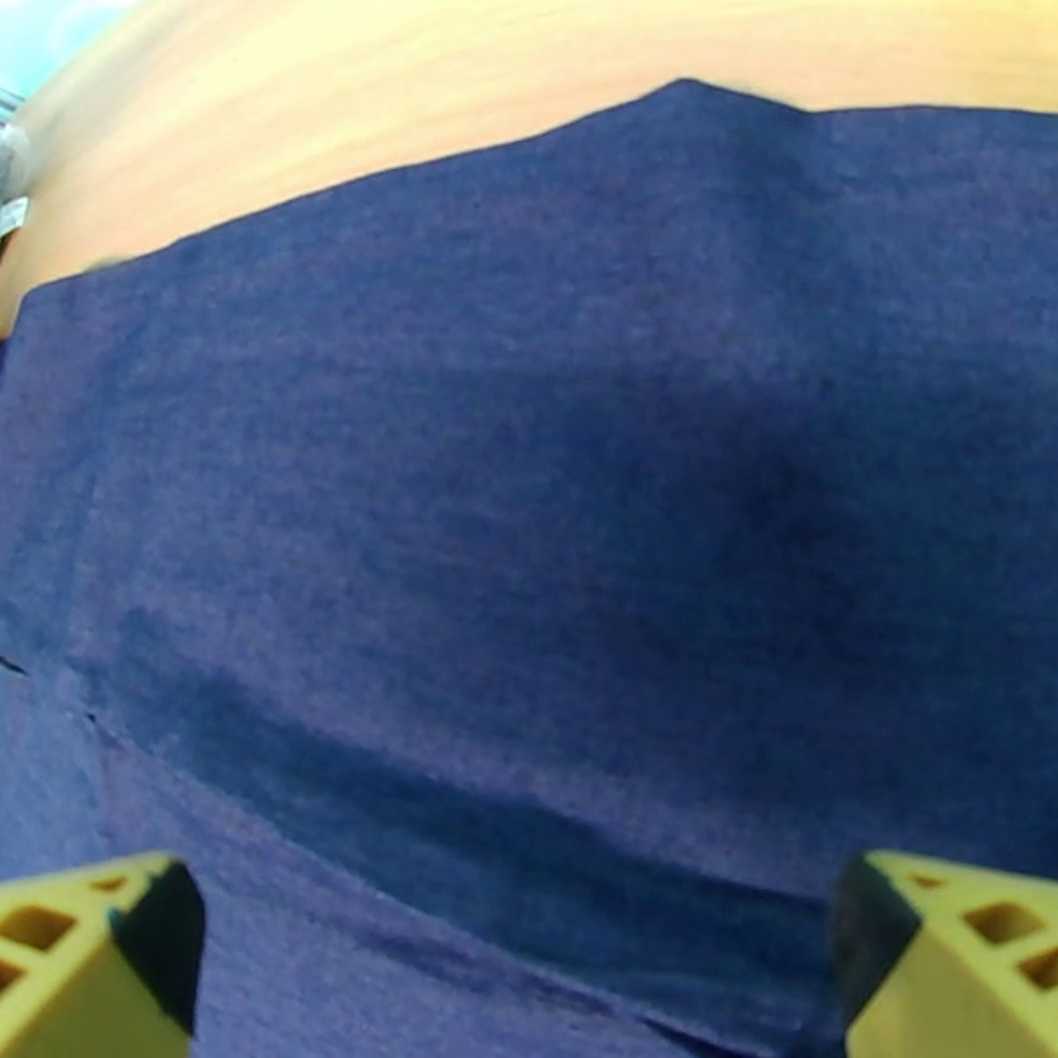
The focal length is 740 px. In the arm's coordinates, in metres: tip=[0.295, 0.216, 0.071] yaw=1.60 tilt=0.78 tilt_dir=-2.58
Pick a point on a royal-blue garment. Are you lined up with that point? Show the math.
Royal-blue garment: at (512, 552)
Spot straight below the gripper: (659, 829)
Offset right in the picture ~ -0.032 m
Offset up in the picture ~ 0.060 m
Picture right, in the arm's axes = (cos(yaw), sin(yaw)) = (cos(1.60), sin(1.60)) = (-0.029, 1.000)
Picture up, in the arm's axes = (-sin(yaw), cos(yaw)) = (-1.000, -0.029)
Move = offset right * picture right + offset up * picture up = -0.032 * (-0.029, 1.000) + 0.060 * (-1.000, -0.029) = (-0.059, -0.034) m
Goal = tip + move = (0.295, 0.216) + (-0.059, -0.034) = (0.236, 0.182) m
Length of the move = sqrt((-0.059)**2 + (-0.034)**2) = 0.068 m
Lined up (within 0.02 m)? 0.068 >= 0.02, so no
